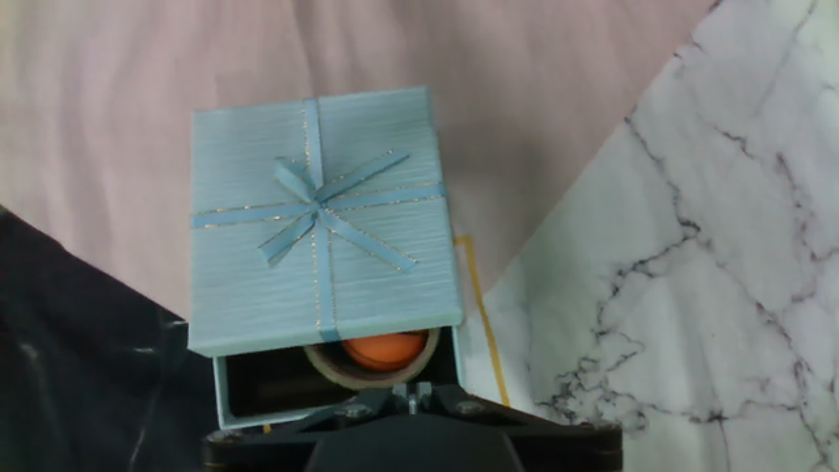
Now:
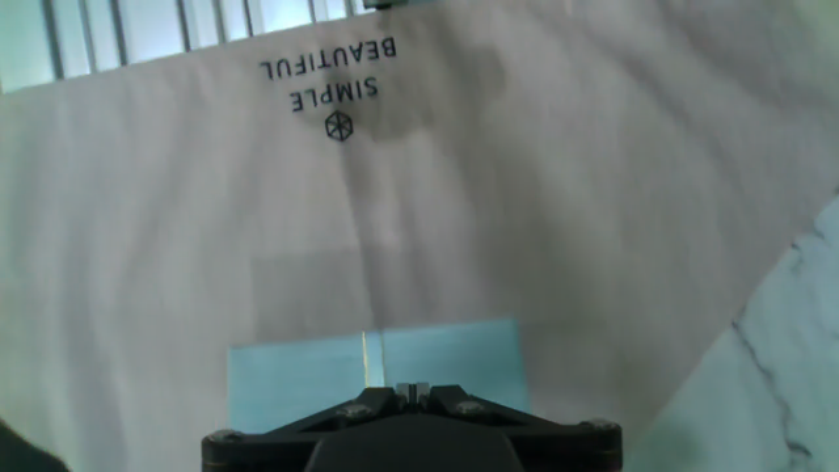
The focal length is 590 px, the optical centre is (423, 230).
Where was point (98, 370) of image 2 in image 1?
[88, 165]
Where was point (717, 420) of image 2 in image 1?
[612, 201]
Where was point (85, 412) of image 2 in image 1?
[77, 200]
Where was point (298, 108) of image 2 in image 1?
out of view
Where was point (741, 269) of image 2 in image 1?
[628, 74]
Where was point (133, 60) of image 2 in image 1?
out of view
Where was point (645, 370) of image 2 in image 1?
[549, 160]
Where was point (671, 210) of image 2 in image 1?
[567, 26]
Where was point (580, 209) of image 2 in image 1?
[490, 27]
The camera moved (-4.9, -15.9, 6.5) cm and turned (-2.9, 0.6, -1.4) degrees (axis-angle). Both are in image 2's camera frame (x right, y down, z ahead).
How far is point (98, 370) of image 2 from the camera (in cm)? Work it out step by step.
Same point in image 1: (88, 165)
Lens distortion: small
Corrected for the turn = (88, 165) rotated by (2.9, -0.6, 1.4) degrees = (79, 126)
Disparity in y = 126 - 370 = -244 px
Pixels from centre = 126 - 230 = -104 px
Depth = (focal length * move down - pixels from centre * move ahead) / disparity = (590 * (-15.9) - (-104) * 6.5) / (-244) = (-9381 - (-676)) / (-244) = -8705 / (-244) = 35.7 cm
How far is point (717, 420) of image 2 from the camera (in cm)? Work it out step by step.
Same point in image 1: (612, 201)
Lens distortion: small
Corrected for the turn = (612, 201) rotated by (2.9, -0.6, 1.4) degrees = (607, 176)
Disparity in y = 176 - 420 = -244 px
Pixels from centre = 176 - 230 = -54 px
Depth = (focal length * move down - pixels from centre * move ahead) / disparity = (590 * (-15.9) - (-54) * 6.5) / (-244) = (-9381 - (-351)) / (-244) = -9030 / (-244) = 37.0 cm
